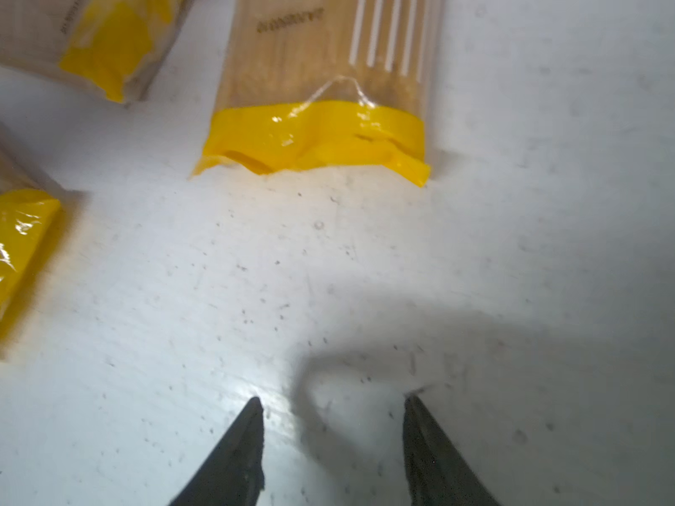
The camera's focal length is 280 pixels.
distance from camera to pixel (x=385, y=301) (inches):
4
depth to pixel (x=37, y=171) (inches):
6
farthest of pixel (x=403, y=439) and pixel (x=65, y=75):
pixel (x=65, y=75)
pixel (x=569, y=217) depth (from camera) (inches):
4
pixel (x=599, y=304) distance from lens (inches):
4
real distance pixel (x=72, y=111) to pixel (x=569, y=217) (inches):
10
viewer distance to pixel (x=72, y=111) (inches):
6
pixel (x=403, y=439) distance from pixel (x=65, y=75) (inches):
8
